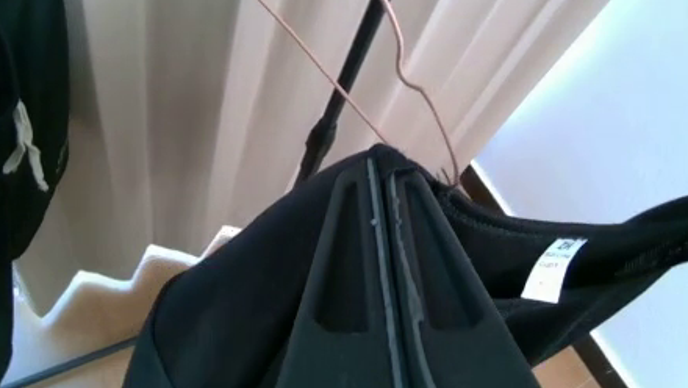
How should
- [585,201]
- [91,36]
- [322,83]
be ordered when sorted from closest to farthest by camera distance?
[91,36], [322,83], [585,201]

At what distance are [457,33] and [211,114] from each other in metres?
0.537

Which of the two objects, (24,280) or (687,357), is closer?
(24,280)

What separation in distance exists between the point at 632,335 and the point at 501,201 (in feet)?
1.799

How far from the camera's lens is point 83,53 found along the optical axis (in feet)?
2.290

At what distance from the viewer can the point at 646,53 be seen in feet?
3.947

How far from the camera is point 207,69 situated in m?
0.865

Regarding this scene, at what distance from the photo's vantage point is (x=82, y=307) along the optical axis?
1.254 m

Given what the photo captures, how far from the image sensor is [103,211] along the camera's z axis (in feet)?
3.387

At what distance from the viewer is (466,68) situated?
4.017 feet

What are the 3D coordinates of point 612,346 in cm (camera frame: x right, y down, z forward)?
(78.4, 44.7, 148.3)

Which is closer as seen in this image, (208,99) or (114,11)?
(114,11)

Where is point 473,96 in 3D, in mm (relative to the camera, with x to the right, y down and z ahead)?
(345, -263, 1374)

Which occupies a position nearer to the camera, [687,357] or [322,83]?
[322,83]

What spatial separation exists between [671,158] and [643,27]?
1.042ft

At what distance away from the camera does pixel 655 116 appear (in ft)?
4.011

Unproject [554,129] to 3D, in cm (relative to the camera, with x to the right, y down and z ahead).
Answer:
(60.2, -18.7, 146.5)

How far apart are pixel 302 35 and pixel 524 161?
0.928 meters

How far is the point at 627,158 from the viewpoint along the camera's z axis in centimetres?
130.7

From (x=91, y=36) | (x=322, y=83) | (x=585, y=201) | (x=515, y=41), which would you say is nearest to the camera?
(x=91, y=36)

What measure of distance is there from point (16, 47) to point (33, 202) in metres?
0.204

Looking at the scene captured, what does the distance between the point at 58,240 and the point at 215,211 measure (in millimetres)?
352

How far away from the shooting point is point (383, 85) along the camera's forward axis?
3.716 ft
